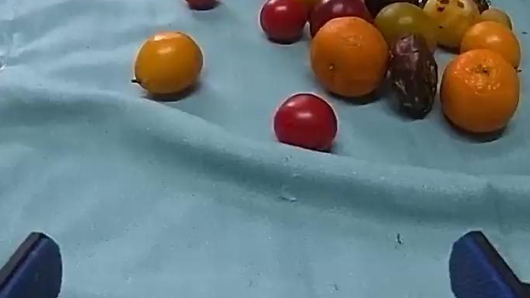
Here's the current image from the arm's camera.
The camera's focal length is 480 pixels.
- A horizontal line sweeps up the photo from the bottom edge. Which of the orange fruit located at 347,49 or the red tomato located at 303,122 does it touch first?
= the red tomato
- If the image is covered over from the top downward, is the orange fruit located at 347,49 hidden before the red tomato located at 303,122?
= yes
